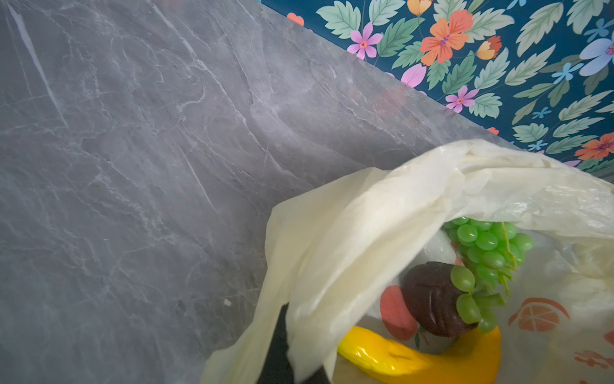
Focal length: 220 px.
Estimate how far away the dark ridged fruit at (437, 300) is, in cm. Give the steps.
Real size ≈ 5.0 cm
Edges: (409, 311), (462, 291)
Size in the image = √((462 − 409)² + (311 − 291)²) = 57 px
Depth = focal length × real size / size in the image = 220 × 5.0 / 57 = 19.3 cm
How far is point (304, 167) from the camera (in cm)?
23.9
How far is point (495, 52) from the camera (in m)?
0.385
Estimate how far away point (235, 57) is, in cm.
27.3
